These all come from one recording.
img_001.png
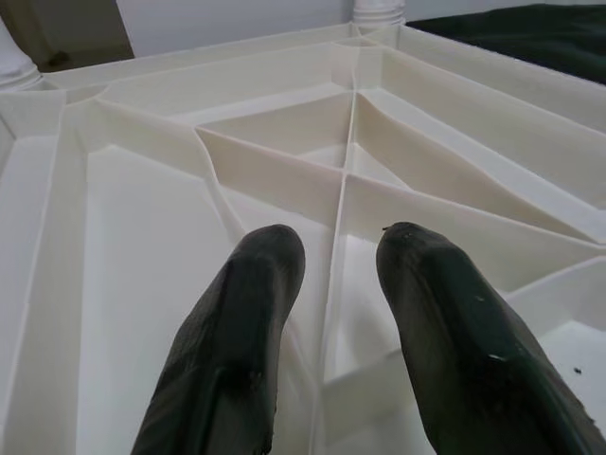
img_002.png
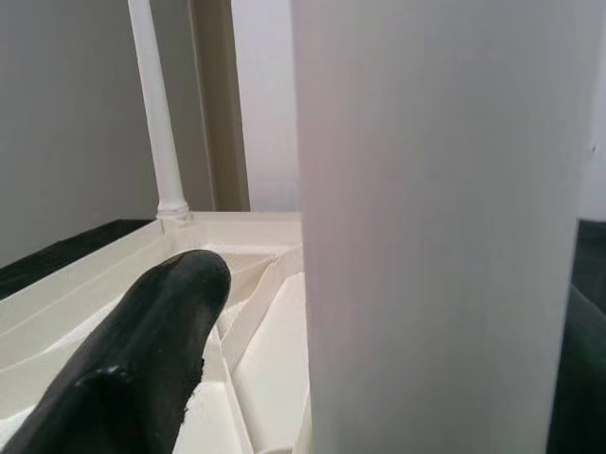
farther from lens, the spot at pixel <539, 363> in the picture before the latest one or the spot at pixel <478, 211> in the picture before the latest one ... The spot at pixel <478, 211> in the picture before the latest one.
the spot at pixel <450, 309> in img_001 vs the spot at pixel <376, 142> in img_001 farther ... The spot at pixel <376, 142> in img_001.
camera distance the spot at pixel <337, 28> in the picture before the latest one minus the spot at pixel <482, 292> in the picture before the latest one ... 0.34m.
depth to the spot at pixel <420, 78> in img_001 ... 0.29m.
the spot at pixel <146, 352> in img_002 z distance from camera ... 0.06m.
